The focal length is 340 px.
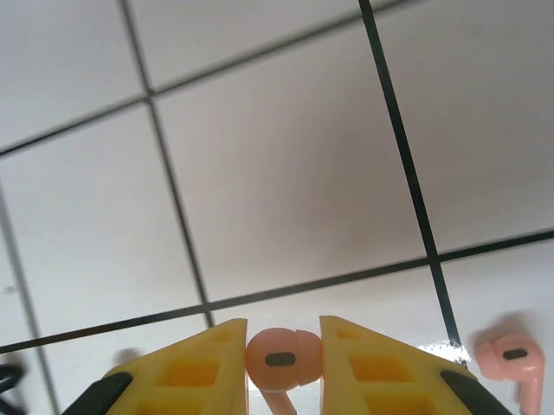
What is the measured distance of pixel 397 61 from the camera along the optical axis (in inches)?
5.19

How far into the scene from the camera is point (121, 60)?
0.16 meters

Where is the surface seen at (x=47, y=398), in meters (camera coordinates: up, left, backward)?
(-0.099, 0.122, -0.180)

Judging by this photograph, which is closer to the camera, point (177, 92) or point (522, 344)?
point (522, 344)

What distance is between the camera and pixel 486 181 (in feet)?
0.42

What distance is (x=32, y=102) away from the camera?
170mm

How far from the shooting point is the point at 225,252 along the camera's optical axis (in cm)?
15.3

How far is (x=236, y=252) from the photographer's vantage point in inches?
5.96

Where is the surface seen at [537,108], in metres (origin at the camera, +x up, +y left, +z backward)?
(0.037, -0.094, -0.123)

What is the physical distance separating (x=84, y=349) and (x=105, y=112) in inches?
4.69

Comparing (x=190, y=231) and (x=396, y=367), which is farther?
(x=190, y=231)

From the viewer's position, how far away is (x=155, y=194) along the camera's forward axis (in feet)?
0.52

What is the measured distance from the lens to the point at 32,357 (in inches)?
7.09

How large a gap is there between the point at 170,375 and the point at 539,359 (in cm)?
12.3

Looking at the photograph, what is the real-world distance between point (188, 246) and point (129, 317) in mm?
48

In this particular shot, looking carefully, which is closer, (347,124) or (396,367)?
(396,367)

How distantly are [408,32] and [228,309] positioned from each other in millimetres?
136

